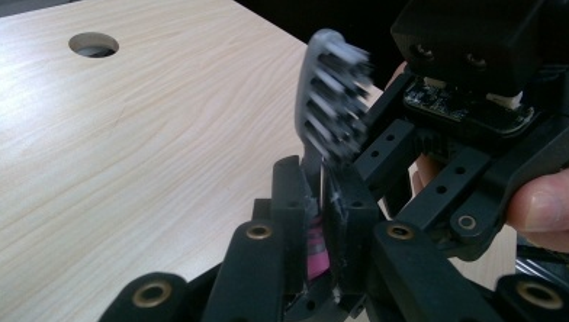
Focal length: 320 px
### depth from camera for the toothbrush near (330, 97)
(in inches) Just the number.
3.3

### I want to know how far the toothbrush near (330, 97) is from the table near (119, 147). (in inches) Just the number.
10.1

### What is the depth value of the table near (119, 147), in inches? Just the number.
11.1

### the camera and the point at (121, 106) less than 20 in apart?
Yes.

